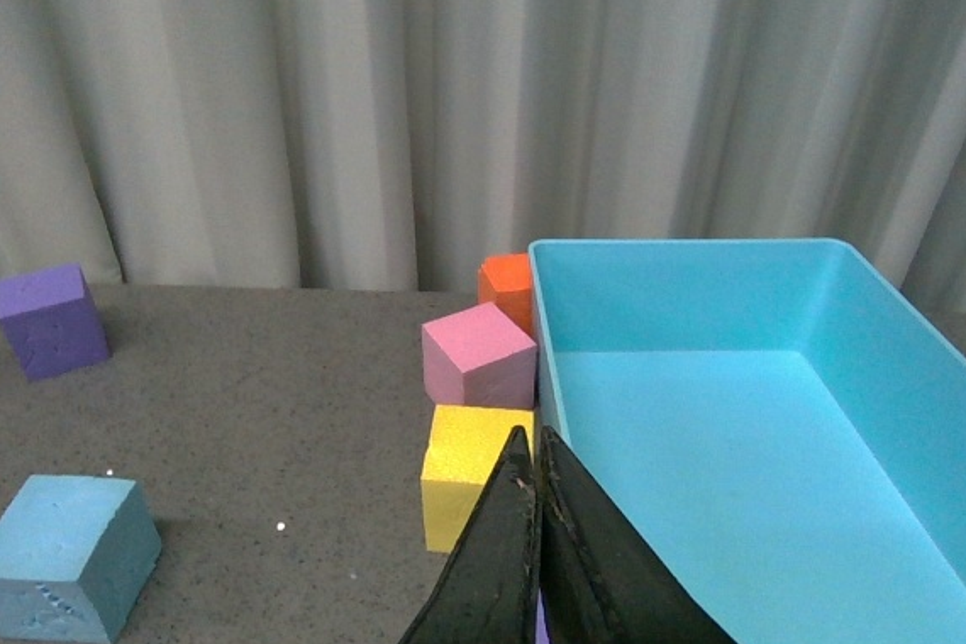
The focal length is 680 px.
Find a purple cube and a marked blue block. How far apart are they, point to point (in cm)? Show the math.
Purple cube: pixel (46, 314), depth: about 50.7 cm
Marked blue block: pixel (61, 568), depth: about 31.9 cm
Difference across the image: about 16.9 cm
Depth difference = 50.7 - 31.9 = 18.8 cm
Total distance = sqrt(difference across the image^2 + depth difference^2) = sqrt(16.9^2 + 18.8^2) = 25.3 cm
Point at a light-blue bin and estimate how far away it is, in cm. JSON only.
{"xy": [782, 424], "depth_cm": 48.2}
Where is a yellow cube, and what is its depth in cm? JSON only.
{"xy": [468, 436], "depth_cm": 38.3}
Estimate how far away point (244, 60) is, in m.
0.526
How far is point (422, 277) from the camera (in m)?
0.671
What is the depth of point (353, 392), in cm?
51.7
